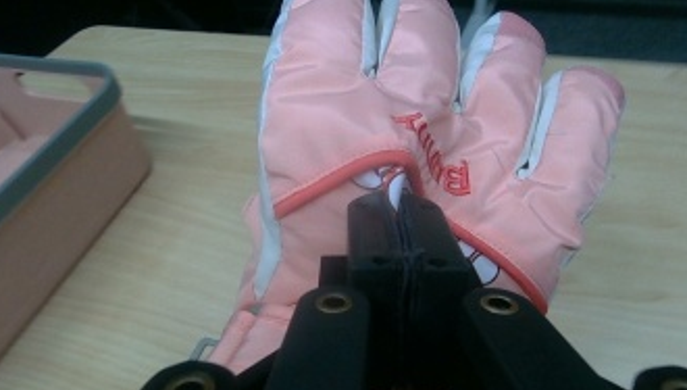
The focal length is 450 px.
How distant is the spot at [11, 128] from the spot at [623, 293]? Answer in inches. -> 21.0
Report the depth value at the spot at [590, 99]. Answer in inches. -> 5.6
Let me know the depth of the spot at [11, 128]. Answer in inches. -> 17.3
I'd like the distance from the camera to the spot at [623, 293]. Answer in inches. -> 10.5
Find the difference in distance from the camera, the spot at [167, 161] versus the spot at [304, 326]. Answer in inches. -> 13.3
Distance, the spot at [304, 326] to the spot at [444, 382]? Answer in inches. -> 1.2
